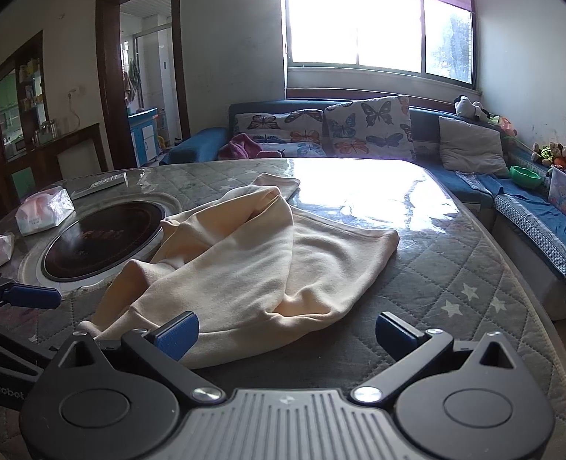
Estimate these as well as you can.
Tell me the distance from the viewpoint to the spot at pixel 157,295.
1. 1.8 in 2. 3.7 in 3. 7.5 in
3.
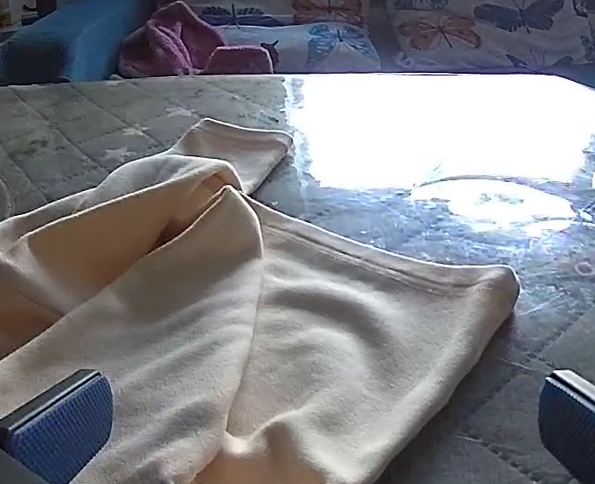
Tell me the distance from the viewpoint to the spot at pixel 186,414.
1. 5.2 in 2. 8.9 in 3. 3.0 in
2.
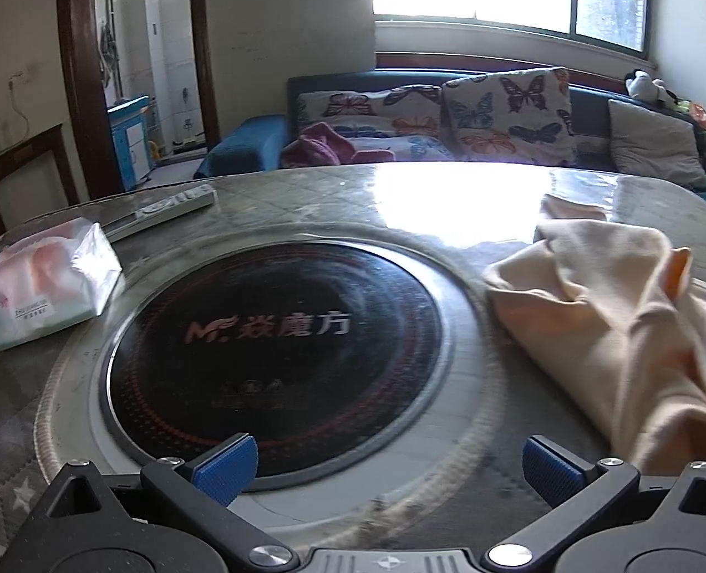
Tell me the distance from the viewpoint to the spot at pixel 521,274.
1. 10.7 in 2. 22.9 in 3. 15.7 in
1.
